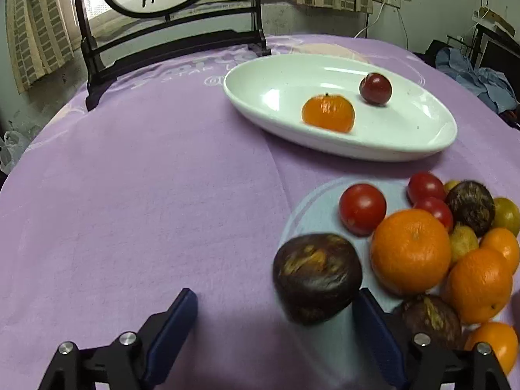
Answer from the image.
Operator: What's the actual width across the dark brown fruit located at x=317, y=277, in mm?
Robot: roughly 42 mm
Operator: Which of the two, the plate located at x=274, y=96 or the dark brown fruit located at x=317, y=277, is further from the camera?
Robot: the plate
